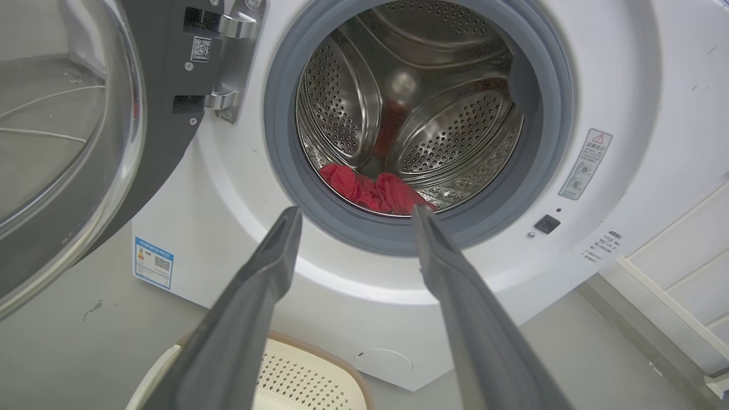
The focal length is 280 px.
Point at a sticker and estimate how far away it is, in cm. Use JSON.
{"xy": [598, 140], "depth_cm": 29.0}
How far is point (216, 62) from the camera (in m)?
0.260
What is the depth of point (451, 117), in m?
0.687
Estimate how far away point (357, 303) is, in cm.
45.1
